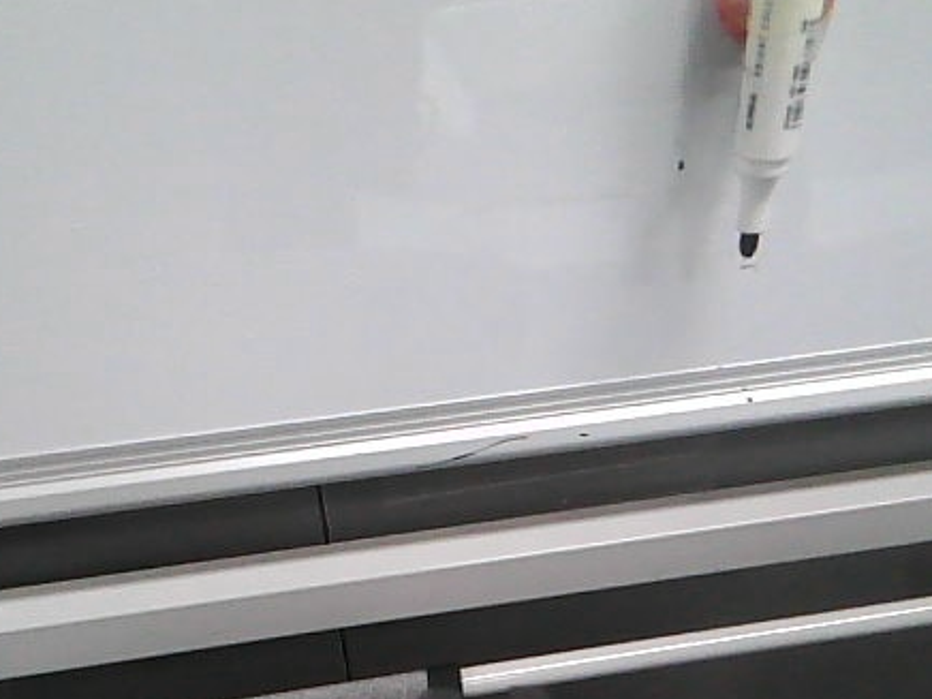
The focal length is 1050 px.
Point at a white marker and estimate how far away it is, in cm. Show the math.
Location: (768, 133)
Edges: (738, 120), (799, 128)
Apparent span = sqrt((799 - 738)^2 + (128 - 120)^2) = 62 px
Real span: about 1.4 cm
Distance = focal length * real span / apparent span = 1050 * 1.4 / 62 = 23.7 cm
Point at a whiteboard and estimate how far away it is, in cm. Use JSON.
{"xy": [103, 221], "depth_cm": 24.5}
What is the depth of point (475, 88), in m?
0.245
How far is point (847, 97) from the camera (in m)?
0.262
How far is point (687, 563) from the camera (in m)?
0.318
